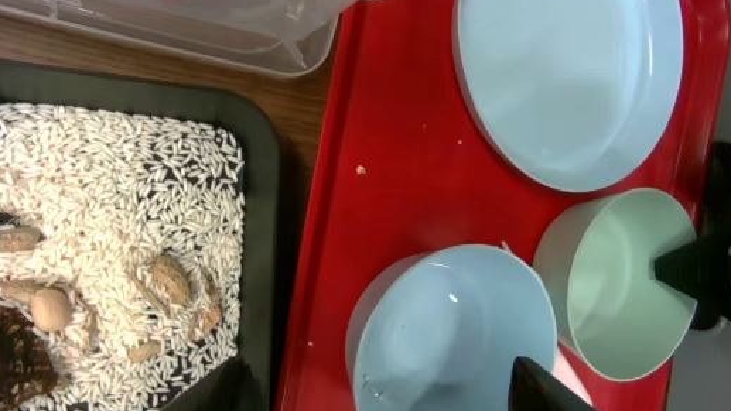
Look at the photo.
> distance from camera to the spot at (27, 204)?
Approx. 0.191 metres
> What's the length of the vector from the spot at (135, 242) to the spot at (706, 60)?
Approx. 0.406 metres
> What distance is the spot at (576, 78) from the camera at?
Approx. 0.298 metres
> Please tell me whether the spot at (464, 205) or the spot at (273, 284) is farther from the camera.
The spot at (464, 205)
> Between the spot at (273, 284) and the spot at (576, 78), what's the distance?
Approx. 0.234 metres
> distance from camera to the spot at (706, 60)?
Approx. 0.339 metres
